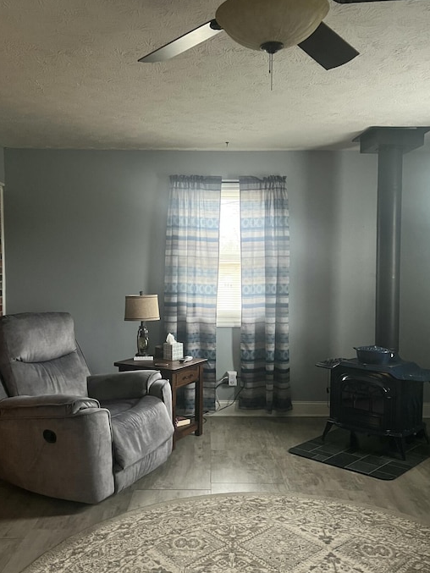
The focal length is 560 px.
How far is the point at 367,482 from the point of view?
349 cm

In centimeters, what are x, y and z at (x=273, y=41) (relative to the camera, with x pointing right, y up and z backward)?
(18, 75, -173)

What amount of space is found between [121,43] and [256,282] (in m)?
2.68

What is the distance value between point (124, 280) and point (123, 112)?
167 centimetres

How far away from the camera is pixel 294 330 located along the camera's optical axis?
16.6 feet

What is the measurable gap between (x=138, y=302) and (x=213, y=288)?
876 millimetres

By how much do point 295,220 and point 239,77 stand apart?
6.93ft

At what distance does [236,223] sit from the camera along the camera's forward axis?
505cm

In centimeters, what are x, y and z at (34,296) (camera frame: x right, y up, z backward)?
(-161, -9, -496)

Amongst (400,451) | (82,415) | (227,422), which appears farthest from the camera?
(227,422)

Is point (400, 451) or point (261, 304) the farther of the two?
point (261, 304)

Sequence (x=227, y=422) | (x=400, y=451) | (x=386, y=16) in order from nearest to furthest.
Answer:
(x=386, y=16) → (x=400, y=451) → (x=227, y=422)

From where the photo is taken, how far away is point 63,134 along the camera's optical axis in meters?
4.43

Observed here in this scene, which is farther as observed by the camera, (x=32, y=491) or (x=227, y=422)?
(x=227, y=422)

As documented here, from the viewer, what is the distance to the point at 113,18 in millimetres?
2343

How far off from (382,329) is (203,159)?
2.12 meters

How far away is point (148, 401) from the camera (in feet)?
12.3

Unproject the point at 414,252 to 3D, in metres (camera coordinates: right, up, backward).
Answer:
(1.77, 0.30, -5.00)

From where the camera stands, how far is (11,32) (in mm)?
2481

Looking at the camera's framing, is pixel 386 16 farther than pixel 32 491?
No

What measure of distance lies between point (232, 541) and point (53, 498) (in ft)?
3.70

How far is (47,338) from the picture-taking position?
3.84 m

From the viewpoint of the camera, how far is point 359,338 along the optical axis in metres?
5.06
